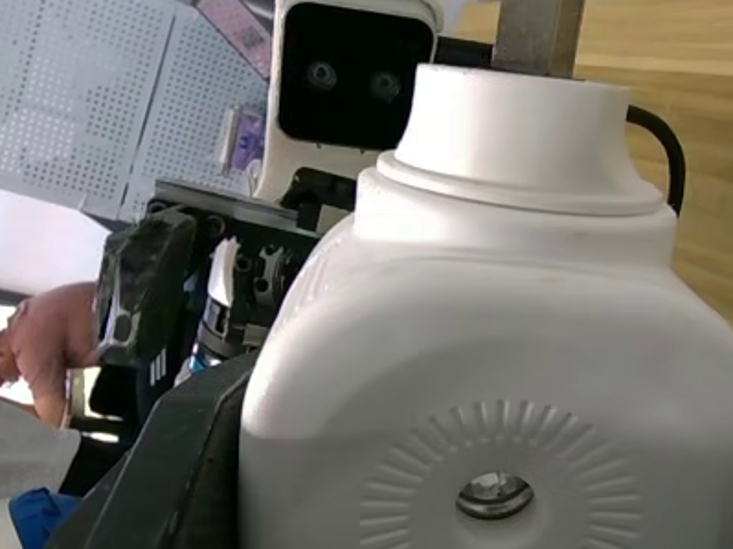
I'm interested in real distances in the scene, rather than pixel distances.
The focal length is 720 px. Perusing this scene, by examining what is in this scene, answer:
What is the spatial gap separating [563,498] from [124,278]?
0.10 metres

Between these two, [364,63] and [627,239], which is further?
[364,63]

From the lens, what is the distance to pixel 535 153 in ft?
0.24

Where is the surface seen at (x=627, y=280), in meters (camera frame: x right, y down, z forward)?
(0.026, 0.001, 0.071)

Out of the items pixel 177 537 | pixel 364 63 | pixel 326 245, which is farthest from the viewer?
pixel 364 63

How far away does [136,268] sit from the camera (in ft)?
0.48

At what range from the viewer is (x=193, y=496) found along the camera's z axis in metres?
0.07

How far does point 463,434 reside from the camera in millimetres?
73

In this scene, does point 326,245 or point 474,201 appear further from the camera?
point 326,245

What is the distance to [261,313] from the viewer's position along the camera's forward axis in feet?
0.64

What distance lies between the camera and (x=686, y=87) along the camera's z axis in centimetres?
46.1

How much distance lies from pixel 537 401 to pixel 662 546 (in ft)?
0.07

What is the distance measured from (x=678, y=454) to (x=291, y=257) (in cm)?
13.0

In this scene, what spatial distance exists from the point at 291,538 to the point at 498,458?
2.4cm

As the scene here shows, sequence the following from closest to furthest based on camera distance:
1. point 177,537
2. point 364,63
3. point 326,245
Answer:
point 177,537 → point 326,245 → point 364,63

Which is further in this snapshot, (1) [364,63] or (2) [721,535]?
(1) [364,63]

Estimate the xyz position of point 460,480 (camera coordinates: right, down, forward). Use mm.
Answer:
(10, 22, 75)

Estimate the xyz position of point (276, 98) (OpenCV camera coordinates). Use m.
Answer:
(-0.025, -0.049, 0.203)

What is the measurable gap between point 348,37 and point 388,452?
0.483ft

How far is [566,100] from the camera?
7.1 cm

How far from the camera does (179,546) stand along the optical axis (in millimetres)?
63

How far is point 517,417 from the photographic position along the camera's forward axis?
72mm
